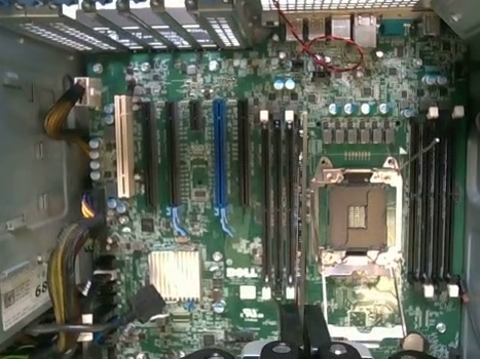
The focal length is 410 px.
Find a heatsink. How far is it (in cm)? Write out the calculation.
Location: (174, 270)
Edge pixels: (149, 275), (200, 275)
Span in the image = 200 - 149 = 51 px
Physical span ~ 4.5 cm
Distance from the camera = focal length * physical span / span in the image = 410 * 4.5 / 51 = 36.2 cm
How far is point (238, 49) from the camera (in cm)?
34.4
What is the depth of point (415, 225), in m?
0.345
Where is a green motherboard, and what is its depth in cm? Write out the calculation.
Location: (267, 188)
Edge pixels: (106, 200), (463, 188)
Span in the image = sqrt((463 - 106)**2 + (200 - 188)**2) = 357 px
Physical span ~ 30.6 cm
Distance from the camera = focal length * physical span / span in the image = 410 * 30.6 / 357 = 35.1 cm
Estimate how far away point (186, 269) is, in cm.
35.1
